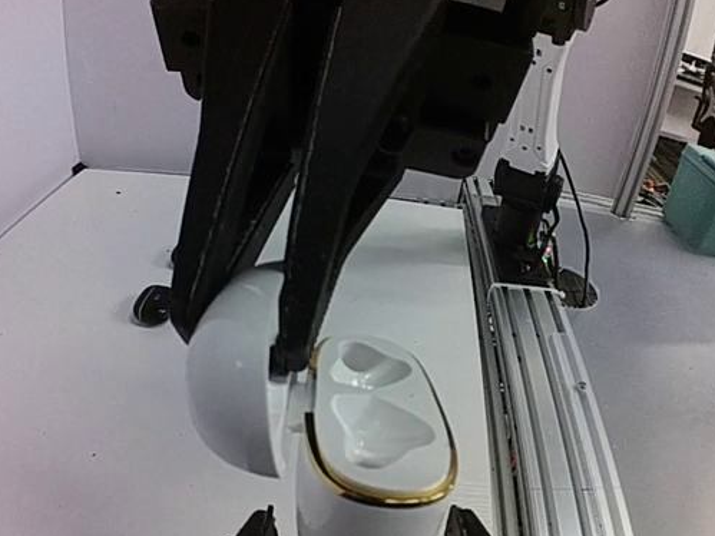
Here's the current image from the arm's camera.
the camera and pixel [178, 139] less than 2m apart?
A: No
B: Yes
B

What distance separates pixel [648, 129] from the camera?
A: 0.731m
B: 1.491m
A

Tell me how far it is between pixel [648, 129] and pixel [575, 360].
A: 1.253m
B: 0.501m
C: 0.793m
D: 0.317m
B

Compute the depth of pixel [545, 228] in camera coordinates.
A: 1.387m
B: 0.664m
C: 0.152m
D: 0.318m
B

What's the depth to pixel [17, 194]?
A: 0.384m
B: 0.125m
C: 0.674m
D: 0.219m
C

